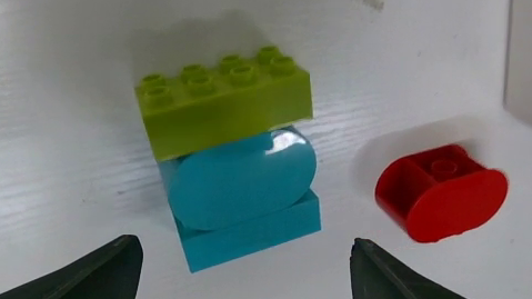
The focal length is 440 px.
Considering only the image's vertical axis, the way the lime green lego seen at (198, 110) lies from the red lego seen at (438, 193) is up.
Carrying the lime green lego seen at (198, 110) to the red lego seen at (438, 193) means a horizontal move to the right in the frame.
